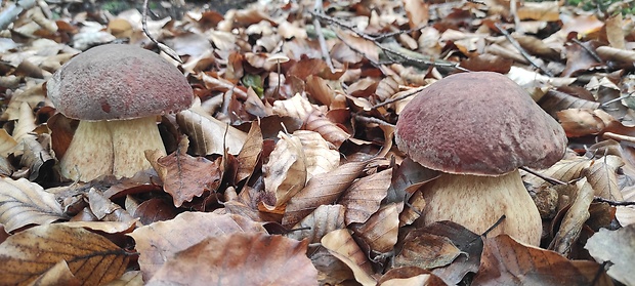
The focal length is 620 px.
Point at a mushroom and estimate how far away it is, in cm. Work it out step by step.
Position in the image: (479, 152)
Endpoints: (445, 78), (531, 244)
Size in the image = √((531 − 445)² + (244 − 78)²) = 187 px
Physical size ≈ 11.6 cm
Depth = focal length × physical size ÷ size in the image = 620 × 11.6 ÷ 187 = 38.5 cm
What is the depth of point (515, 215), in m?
0.406
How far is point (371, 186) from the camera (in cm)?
42.6
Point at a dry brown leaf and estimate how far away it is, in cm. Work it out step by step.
Position in the image: (183, 236)
Endpoints: (136, 249), (261, 223)
Size in the image = √((261 − 136)² + (249 − 223)²) = 128 px
Physical size ≈ 7.5 cm
Depth = focal length × physical size ÷ size in the image = 620 × 7.5 ÷ 128 = 36.3 cm
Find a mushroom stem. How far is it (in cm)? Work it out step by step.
Position in the image: (483, 205)
Endpoints: (421, 190), (540, 217)
Size in the image = √((540 − 421)² + (217 − 190)²) = 122 px
Physical size ≈ 8.0 cm
Depth = focal length × physical size ÷ size in the image = 620 × 8.0 ÷ 122 = 40.7 cm
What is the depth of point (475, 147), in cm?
36.8
